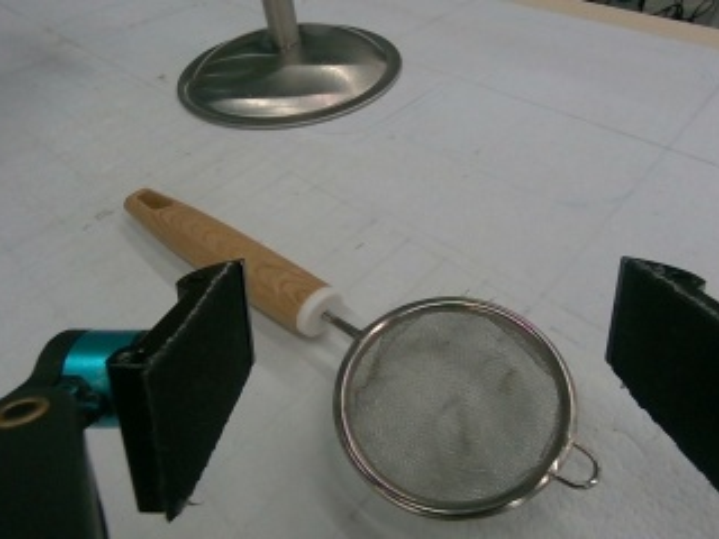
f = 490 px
lens-to-strainer at (454,405) distance = 15 cm.
closer to viewer the spot at pixel (250,463) vs the spot at pixel (394,59) = The spot at pixel (250,463).
estimated depth of the spot at pixel (410,68) = 32 cm.
the spot at pixel (407,223) behind the spot at pixel (255,510) (depth) = 8 cm.
the spot at pixel (28,52) camera range = 39 cm.
the spot at pixel (23,286) z-depth = 21 cm.
Euclidean the spot at pixel (28,52)–the strainer at (454,405) = 43 cm.
